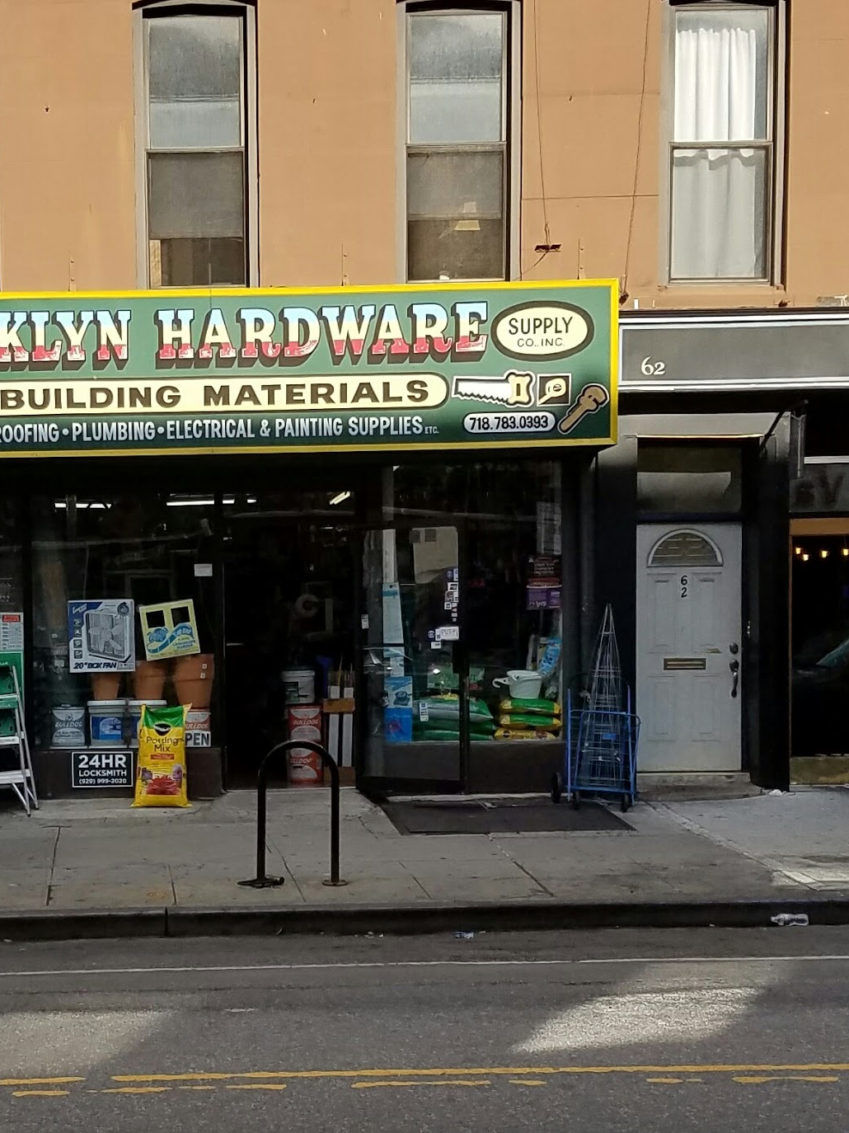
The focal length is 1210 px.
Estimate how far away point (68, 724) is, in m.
10.664
